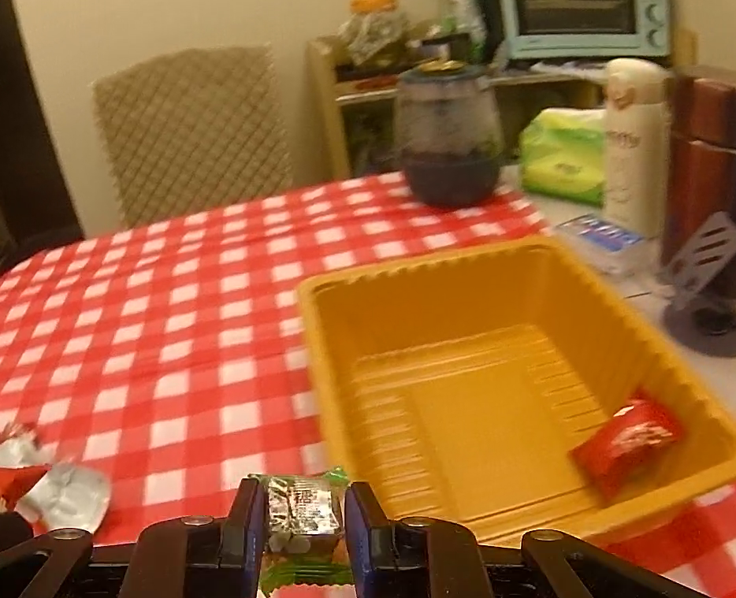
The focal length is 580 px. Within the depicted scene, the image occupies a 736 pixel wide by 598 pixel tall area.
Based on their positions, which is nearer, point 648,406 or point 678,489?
point 678,489

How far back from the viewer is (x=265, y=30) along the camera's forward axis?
4.592 feet

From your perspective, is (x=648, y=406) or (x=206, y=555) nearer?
(x=206, y=555)

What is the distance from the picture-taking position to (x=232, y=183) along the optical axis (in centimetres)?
134.6

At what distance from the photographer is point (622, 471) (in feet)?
0.999

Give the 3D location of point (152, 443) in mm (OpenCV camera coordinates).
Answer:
(-157, 105, 402)

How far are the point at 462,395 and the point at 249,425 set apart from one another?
15.4 centimetres

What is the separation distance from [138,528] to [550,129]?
2.076 feet

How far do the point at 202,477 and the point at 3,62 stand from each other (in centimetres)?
322.8

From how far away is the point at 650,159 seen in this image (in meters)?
0.546

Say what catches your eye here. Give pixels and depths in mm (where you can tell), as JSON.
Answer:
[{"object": "green tissue pack", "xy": [563, 156], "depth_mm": 689}, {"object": "white bottle", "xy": [633, 140], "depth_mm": 542}, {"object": "small green-edged snack packet", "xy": [304, 507], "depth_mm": 126}, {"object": "dark glass jar", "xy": [452, 132]}, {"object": "brown flask", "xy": [716, 164], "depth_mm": 439}, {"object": "orange tray", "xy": [330, 361], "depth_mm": 372}]

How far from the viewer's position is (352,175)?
1267mm

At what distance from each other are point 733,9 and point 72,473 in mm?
1426

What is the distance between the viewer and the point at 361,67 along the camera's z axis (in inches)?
51.25

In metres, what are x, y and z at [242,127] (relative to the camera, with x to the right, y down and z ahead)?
(-0.282, -0.401, 1.306)

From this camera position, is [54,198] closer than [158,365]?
No

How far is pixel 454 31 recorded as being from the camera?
1.309 metres

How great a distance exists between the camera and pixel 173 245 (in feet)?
2.393
